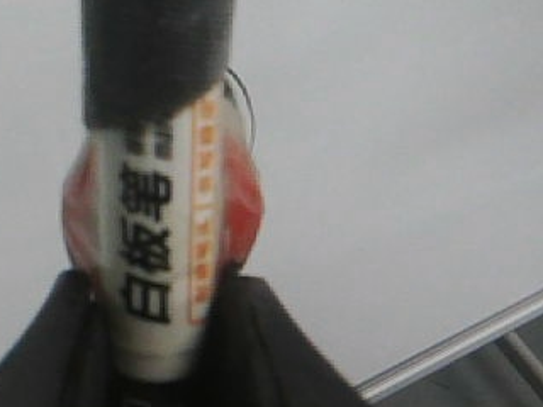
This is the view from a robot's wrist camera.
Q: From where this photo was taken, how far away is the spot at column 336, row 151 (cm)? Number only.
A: 43.8
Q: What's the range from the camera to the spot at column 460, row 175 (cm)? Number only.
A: 49.4
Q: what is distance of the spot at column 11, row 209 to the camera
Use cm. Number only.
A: 35.1
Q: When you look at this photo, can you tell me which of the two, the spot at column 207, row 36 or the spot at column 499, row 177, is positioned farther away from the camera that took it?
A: spot at column 499, row 177
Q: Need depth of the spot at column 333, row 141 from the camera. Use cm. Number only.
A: 43.5
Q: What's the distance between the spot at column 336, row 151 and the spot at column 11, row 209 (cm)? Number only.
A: 17.3
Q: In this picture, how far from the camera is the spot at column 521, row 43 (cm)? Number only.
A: 48.3
